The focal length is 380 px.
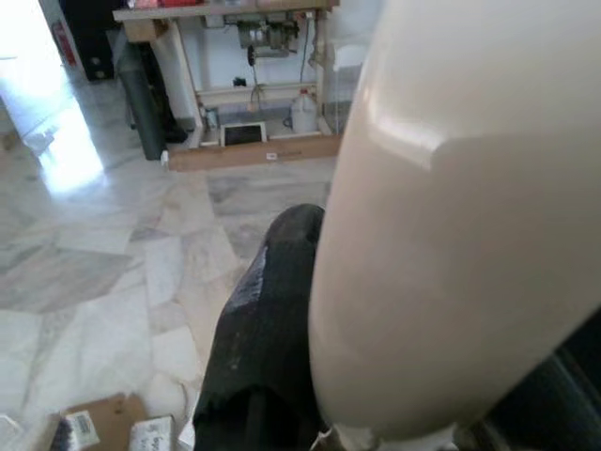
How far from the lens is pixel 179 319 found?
1.08 metres

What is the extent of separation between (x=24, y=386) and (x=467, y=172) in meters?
1.20

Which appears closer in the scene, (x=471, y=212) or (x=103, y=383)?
(x=471, y=212)

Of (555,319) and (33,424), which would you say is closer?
(555,319)

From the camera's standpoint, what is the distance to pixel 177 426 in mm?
836

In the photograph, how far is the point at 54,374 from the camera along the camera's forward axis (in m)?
0.96

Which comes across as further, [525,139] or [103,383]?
[103,383]

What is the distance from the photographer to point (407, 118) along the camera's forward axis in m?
0.05

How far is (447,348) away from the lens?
0.06 metres

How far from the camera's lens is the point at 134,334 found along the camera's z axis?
41.06 inches

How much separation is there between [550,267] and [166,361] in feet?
3.46

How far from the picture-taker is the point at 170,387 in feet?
2.99

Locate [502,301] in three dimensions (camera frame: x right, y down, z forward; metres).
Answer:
(0.028, 0.011, 0.052)

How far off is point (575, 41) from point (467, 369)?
0.05m

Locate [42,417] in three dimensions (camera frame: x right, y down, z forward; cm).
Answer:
(-57.3, 43.7, 85.1)

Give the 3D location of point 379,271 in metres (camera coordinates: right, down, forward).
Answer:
(0.012, 0.007, 0.057)

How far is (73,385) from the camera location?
929 mm

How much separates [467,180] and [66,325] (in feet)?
4.20

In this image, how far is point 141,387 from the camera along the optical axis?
91.4 cm

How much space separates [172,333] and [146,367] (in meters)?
0.11

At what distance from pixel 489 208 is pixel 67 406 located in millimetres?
1101
